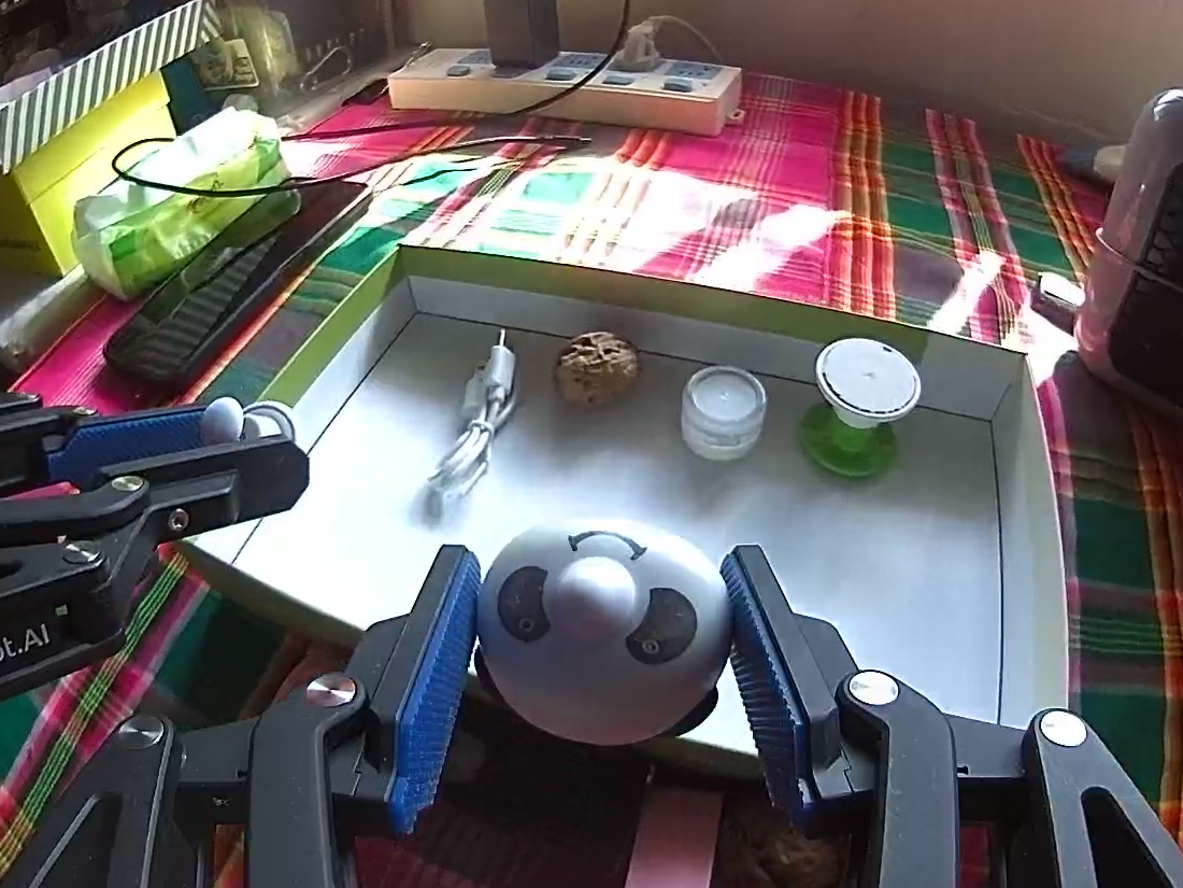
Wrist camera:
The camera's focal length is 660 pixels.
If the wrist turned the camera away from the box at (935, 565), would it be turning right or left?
Left.
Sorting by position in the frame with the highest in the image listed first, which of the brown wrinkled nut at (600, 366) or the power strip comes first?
The power strip.
